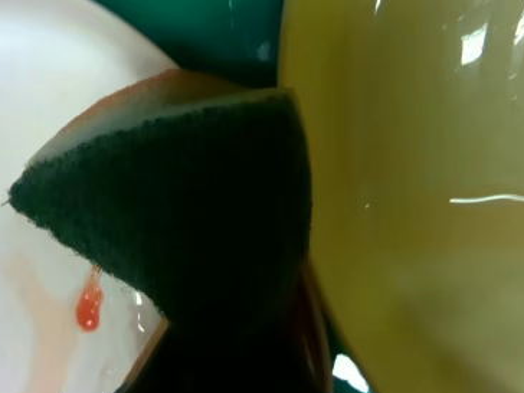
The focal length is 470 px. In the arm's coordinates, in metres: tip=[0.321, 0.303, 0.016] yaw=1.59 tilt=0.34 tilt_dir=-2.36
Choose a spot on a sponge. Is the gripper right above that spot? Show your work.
Sponge: at (166, 186)
Spot straight below the gripper: (240, 289)
Gap right in the picture: about -0.004 m
Gap up in the picture: about 0.033 m
Picture right, in the arm's axes = (cos(yaw), sin(yaw)) = (cos(1.59), sin(1.59)) = (-0.019, 1.000)
Picture up, in the arm's axes = (-sin(yaw), cos(yaw)) = (-1.000, -0.019)
Move = gap right * picture right + gap up * picture up = -0.004 * (-0.019, 1.000) + 0.033 * (-1.000, -0.019) = (-0.033, -0.005) m
Goal = tip + move = (0.321, 0.303) + (-0.033, -0.005) = (0.288, 0.298) m
Length of the move = sqrt((-0.033)^2 + (-0.005)^2) = 0.033 m
Lined up (within 0.02 m)? 0.033 >= 0.02, so no
